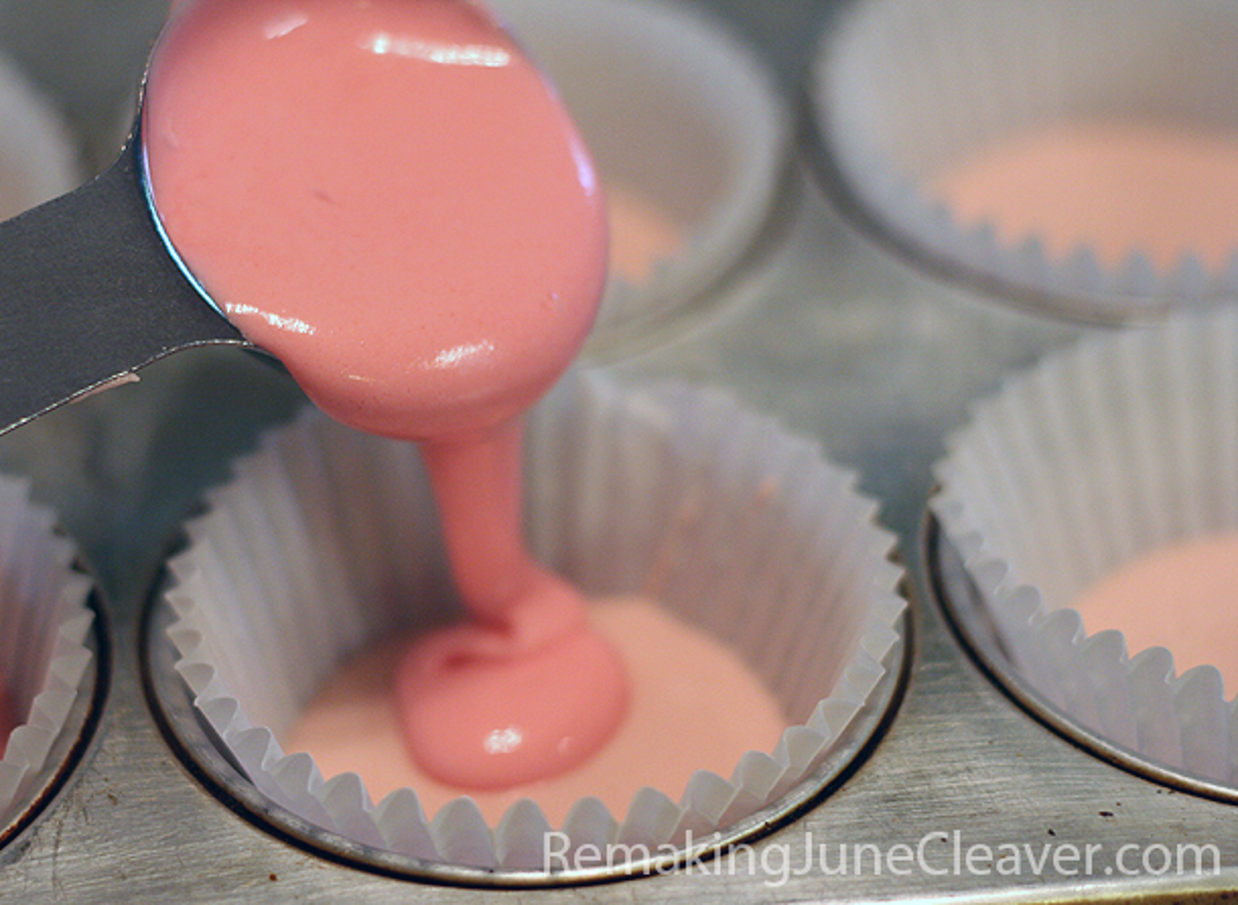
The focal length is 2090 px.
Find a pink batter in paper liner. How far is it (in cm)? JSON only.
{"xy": [642, 753], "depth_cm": 19.8}
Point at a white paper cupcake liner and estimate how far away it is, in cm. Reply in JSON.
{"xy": [587, 524], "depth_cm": 21.3}
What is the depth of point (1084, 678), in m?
0.18
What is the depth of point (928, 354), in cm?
21.3
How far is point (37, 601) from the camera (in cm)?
18.9
